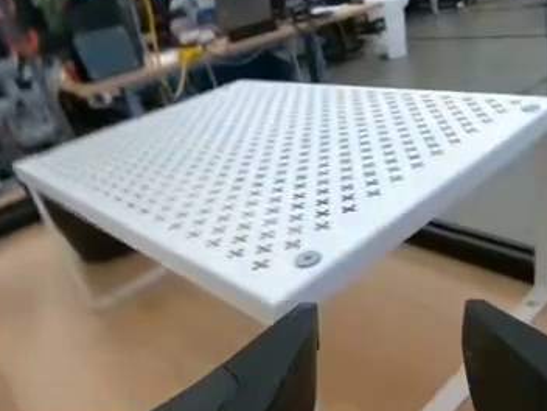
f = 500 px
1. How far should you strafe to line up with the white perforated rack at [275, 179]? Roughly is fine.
4cm to the left
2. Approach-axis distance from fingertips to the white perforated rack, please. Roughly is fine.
16cm
